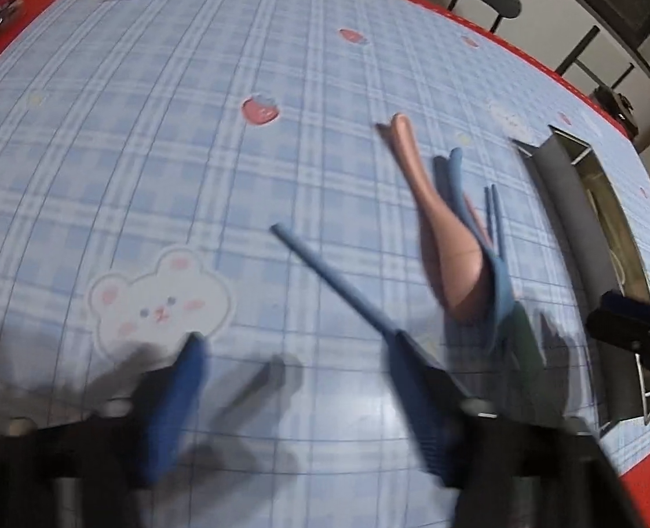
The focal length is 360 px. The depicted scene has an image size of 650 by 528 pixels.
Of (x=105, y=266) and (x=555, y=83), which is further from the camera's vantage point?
(x=555, y=83)

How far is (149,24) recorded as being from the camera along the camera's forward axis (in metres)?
0.223

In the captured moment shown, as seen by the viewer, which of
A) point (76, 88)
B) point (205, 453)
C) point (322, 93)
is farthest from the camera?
point (322, 93)

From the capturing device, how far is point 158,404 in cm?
7.4

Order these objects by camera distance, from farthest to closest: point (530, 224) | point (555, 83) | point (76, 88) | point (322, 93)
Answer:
point (555, 83) → point (530, 224) → point (322, 93) → point (76, 88)

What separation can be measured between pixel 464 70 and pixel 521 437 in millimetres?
401

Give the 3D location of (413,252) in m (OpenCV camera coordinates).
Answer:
(0.052, -0.007, 0.207)

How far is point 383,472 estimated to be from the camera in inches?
5.92

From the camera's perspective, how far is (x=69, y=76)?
179 mm

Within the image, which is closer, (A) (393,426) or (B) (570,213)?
(A) (393,426)

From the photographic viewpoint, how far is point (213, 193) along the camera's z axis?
18.0cm

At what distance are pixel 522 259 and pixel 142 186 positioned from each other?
260 millimetres

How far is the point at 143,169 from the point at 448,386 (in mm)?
178

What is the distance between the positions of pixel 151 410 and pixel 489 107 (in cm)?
38.8

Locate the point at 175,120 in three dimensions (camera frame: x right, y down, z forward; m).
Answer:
(-0.090, -0.088, 0.192)

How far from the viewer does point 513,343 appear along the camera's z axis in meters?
0.199

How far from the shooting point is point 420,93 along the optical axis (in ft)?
0.939

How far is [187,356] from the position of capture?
0.322 feet

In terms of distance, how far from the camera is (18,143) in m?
0.149

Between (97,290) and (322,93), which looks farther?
(322,93)

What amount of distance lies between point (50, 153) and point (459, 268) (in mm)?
247

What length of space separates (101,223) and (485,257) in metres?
0.211

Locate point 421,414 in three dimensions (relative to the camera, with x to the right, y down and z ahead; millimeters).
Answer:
(26, 39, 85)
